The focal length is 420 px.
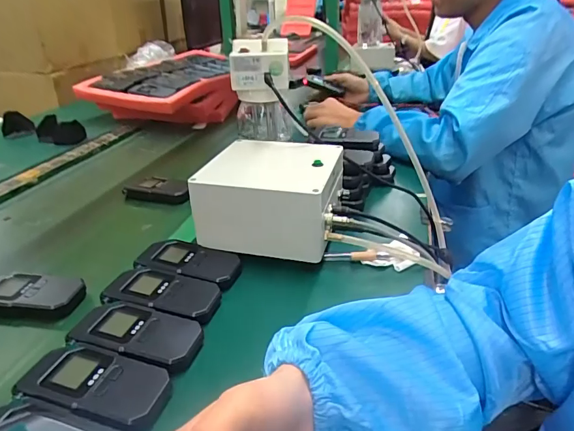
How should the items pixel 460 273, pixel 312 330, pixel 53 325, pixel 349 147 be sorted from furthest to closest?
pixel 349 147 > pixel 53 325 > pixel 460 273 > pixel 312 330

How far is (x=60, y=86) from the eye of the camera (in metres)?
1.21

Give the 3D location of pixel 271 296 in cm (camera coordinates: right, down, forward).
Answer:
(-1.7, 9.2, 47.8)

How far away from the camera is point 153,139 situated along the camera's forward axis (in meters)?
0.93

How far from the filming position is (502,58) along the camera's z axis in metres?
0.69

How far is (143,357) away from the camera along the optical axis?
1.205 feet

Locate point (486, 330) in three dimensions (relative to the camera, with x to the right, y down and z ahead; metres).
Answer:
(0.156, 0.089, 0.328)

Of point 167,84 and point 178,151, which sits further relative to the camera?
point 167,84

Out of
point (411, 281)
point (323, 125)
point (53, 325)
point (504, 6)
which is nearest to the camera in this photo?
point (53, 325)

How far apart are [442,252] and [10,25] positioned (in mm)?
1167

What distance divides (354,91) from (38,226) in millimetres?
808

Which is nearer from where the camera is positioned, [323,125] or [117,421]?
[117,421]

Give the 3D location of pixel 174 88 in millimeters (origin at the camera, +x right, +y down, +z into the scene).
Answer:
(-271, -306, 1012)

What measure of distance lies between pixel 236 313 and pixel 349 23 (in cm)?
193.1

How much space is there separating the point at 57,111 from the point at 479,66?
43.40 inches

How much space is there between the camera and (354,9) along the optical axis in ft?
6.47

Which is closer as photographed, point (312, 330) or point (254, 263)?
point (312, 330)

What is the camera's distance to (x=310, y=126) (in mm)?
935

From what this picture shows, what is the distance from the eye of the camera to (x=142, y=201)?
2.263 feet

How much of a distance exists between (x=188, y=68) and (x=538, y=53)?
87.6 centimetres

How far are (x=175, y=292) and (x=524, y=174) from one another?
70.6cm

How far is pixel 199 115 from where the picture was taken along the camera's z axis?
1.05 m

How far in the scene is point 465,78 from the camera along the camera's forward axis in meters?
0.73
